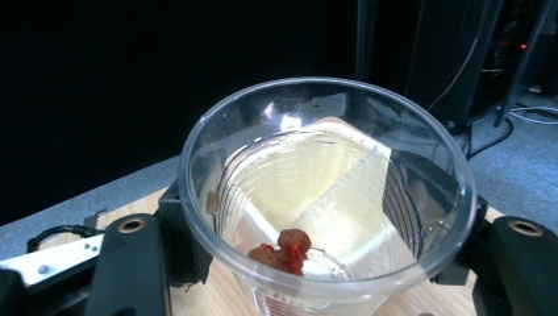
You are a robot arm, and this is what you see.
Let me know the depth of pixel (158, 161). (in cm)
Roughly 136.0 cm.
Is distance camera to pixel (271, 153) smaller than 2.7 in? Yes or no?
No.
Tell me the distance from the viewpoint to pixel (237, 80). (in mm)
Roughly 1311 mm.
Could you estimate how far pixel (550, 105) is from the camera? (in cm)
Roughly 151.4 cm.
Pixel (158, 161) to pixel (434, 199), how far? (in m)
Roughly 1.414 m.
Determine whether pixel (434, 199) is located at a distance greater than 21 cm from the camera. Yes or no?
No.
